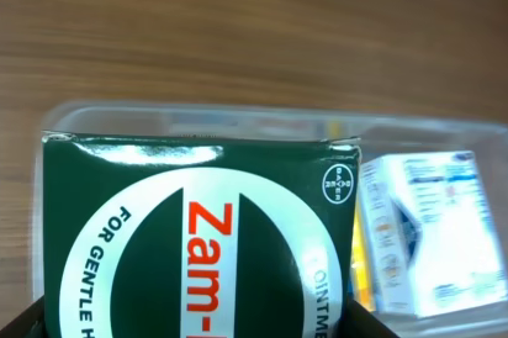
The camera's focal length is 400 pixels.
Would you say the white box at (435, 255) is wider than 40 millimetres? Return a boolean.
True
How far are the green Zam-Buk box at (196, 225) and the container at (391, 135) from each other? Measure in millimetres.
359
